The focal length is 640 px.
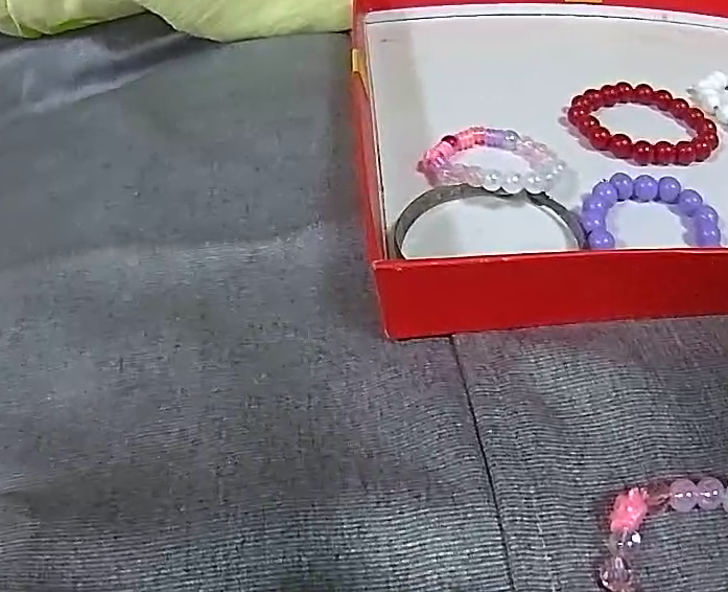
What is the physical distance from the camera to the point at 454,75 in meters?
0.305

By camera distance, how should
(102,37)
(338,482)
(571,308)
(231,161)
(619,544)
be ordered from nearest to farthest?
(619,544)
(338,482)
(571,308)
(231,161)
(102,37)

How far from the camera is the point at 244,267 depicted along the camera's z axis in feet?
0.746

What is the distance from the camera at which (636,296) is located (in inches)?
6.96

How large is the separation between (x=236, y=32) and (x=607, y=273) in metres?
0.313

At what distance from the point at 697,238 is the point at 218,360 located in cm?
16.5

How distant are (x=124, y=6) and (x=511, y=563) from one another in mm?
407

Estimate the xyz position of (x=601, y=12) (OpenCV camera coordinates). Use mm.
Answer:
(147, -185, 358)

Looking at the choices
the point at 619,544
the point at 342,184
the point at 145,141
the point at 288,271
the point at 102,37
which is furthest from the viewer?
the point at 102,37

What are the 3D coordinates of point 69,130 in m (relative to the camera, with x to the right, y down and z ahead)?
(-0.174, -0.109, 0.356)

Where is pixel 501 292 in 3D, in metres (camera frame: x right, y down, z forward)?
(0.038, -0.002, 0.177)

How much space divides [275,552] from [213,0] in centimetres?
34.8

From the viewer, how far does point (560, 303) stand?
18.0 centimetres

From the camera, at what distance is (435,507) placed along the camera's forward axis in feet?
0.484

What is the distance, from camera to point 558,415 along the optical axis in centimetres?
16.3

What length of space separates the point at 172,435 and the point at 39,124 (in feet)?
1.016

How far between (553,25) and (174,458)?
319 millimetres

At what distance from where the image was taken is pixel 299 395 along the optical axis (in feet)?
0.590

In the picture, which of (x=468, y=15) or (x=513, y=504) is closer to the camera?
(x=513, y=504)

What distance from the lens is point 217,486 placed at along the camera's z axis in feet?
0.521

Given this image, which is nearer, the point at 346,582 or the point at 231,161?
the point at 346,582

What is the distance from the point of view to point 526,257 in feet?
0.549

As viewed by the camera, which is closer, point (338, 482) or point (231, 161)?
point (338, 482)
